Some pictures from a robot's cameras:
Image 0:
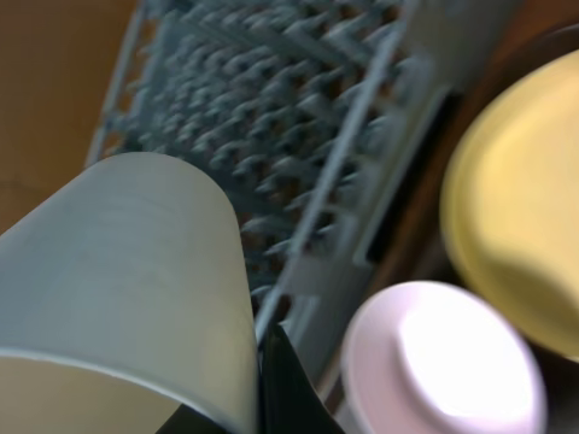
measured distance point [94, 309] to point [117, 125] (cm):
63
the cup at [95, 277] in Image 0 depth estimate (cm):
6
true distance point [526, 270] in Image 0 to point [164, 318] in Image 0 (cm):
27
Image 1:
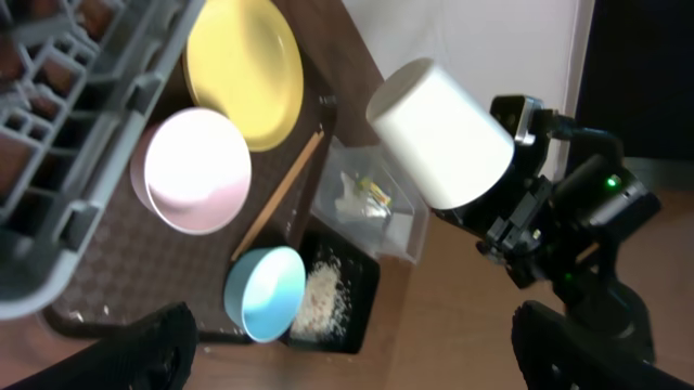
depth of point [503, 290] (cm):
100
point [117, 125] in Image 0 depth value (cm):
62
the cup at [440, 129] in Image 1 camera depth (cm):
22
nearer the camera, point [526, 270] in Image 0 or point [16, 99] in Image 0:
point [526, 270] in Image 0
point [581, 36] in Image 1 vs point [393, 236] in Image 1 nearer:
point [581, 36] in Image 1
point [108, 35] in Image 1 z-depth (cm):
28
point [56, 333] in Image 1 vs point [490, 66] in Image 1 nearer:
point [56, 333] in Image 1
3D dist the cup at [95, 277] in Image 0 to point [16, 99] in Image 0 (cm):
79
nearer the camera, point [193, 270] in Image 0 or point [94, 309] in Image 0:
point [94, 309] in Image 0
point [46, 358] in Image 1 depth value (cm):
28
